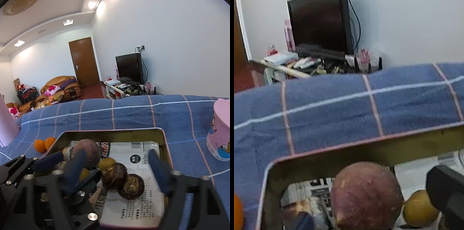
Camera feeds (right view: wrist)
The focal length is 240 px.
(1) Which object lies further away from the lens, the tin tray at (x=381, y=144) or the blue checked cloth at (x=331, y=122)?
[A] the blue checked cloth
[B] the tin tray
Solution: A
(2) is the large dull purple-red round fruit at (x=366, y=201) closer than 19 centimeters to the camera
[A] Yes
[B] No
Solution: A
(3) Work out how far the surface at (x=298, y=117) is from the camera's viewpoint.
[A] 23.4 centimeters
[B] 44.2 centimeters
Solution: A
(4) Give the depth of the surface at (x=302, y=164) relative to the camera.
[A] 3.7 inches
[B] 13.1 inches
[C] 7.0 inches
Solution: C
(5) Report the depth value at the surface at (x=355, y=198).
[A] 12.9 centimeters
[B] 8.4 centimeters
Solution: A
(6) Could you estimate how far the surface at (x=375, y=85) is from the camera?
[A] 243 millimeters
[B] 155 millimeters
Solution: A
